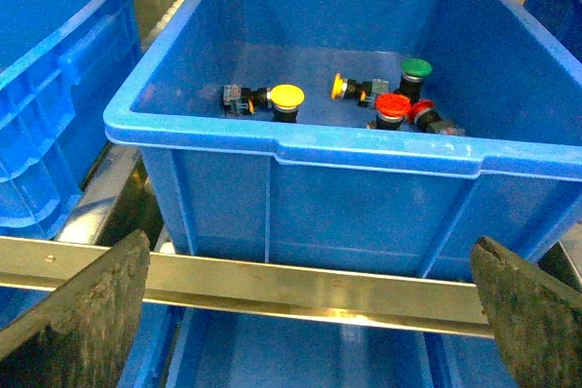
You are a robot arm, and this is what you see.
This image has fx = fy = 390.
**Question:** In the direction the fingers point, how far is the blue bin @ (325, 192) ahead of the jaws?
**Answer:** About 14.6 cm

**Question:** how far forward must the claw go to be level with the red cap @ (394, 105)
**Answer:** About 37.6 cm

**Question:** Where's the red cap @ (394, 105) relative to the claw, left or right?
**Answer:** Right

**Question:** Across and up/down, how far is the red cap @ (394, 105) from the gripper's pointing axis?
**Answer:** Right: 14.9 cm, then down: 11.5 cm

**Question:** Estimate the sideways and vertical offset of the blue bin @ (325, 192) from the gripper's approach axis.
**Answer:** Right: 3.1 cm, then down: 8.6 cm

